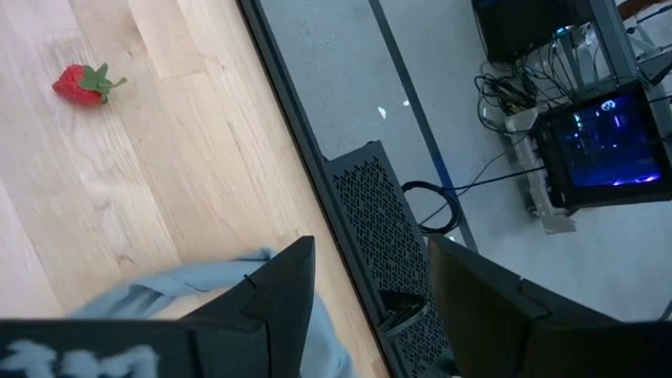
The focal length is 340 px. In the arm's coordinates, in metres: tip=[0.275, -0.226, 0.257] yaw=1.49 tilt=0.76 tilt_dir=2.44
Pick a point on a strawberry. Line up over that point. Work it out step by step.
Strawberry: pixel (82, 85)
Going straight down, the gripper lands at: (219, 264)
Error right in the picture ≈ -0.125 m
Error up in the picture ≈ 0.144 m
Picture right, in the arm's axes = (cos(yaw), sin(yaw)) = (cos(1.49), sin(1.49)) = (0.081, 0.997)
Picture up, in the arm's axes = (-sin(yaw), cos(yaw)) = (-0.997, 0.081)
Move = error right × picture right + error up × picture up = -0.125 × (0.081, 0.997) + 0.144 × (-0.997, 0.081) = (-0.154, -0.113) m
New position = tip + move = (0.275, -0.226) + (-0.154, -0.113) = (0.121, -0.339) m
Distance to move = √((-0.154)² + (-0.113)²) = 0.191 m
Already lined up (within 0.02 m)? 0.191 ≥ 0.02, so no
